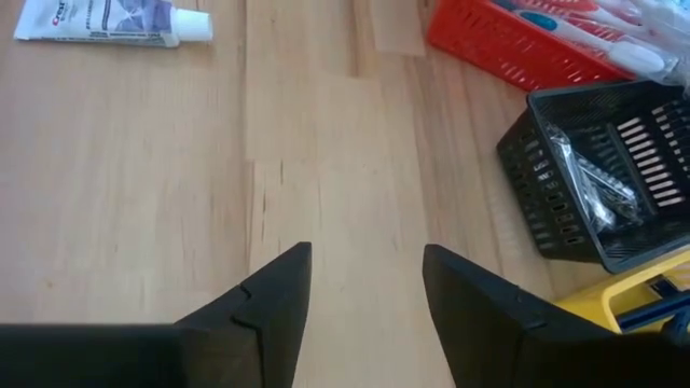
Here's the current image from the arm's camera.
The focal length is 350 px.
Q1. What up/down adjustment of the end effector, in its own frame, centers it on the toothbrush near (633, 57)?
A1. Up: 2.4 inches

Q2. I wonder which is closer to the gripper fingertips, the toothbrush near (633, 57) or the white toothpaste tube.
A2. The white toothpaste tube

